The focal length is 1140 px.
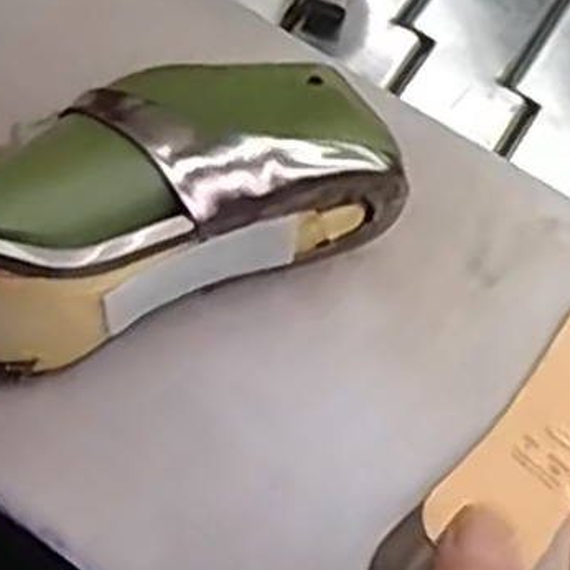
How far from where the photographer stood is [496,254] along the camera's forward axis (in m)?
0.515

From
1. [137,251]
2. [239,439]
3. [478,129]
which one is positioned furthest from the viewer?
[478,129]

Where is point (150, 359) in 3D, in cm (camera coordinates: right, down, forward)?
(-5.6, 3.1, 47.3)

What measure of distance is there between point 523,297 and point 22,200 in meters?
0.225

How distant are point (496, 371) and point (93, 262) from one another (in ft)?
0.598

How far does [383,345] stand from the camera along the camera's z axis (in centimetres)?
49.0

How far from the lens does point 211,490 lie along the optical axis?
465mm

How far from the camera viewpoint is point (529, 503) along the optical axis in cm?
46.6

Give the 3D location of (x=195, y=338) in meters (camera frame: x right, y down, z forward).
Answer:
(-0.038, 0.023, 0.478)

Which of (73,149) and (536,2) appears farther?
(536,2)

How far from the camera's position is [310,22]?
0.611 metres

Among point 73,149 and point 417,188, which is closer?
point 73,149

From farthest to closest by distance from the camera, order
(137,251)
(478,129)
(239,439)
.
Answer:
(478,129), (239,439), (137,251)

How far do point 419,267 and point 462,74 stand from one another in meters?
0.151

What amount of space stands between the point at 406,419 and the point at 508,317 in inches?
2.63

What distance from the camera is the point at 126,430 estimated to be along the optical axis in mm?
464

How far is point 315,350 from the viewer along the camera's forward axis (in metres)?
0.486

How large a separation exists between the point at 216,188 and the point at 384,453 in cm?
13.0

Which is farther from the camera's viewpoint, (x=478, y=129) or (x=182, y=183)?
(x=478, y=129)

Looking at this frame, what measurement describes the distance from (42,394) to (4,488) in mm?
41

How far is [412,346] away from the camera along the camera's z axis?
0.493 meters

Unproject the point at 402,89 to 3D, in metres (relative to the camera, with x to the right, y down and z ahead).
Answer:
(0.061, -0.102, 0.602)

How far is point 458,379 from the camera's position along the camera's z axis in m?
0.489
